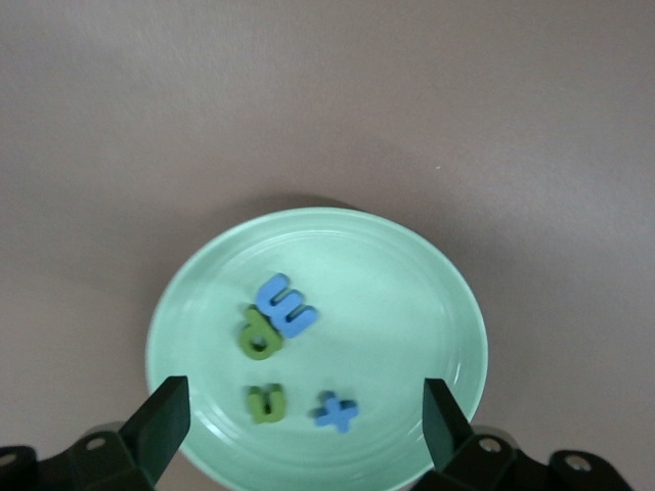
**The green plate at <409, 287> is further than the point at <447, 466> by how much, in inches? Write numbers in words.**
six inches

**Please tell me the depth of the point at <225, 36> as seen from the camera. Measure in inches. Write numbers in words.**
eight inches

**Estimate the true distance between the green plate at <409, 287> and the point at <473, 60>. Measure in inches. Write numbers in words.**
five inches

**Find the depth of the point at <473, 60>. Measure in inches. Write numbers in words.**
nine inches

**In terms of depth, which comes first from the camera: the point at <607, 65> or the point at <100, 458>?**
the point at <100, 458>

